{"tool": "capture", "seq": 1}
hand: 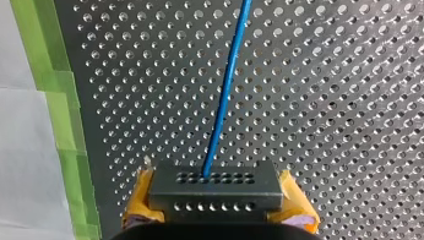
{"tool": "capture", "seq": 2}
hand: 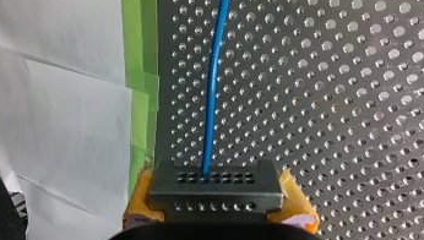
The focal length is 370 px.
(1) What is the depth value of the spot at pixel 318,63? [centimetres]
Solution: 37.1 cm.
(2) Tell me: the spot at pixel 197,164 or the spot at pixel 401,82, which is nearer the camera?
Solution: The spot at pixel 401,82.
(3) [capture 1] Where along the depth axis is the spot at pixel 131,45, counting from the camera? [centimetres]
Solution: 40.4 cm.
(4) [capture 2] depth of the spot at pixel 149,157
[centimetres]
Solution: 50.5 cm.
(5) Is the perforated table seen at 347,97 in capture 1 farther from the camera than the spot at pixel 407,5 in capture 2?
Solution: Yes.
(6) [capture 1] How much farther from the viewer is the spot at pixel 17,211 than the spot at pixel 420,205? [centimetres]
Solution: 11.6 cm.
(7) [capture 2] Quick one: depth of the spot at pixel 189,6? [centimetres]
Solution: 41.2 cm.
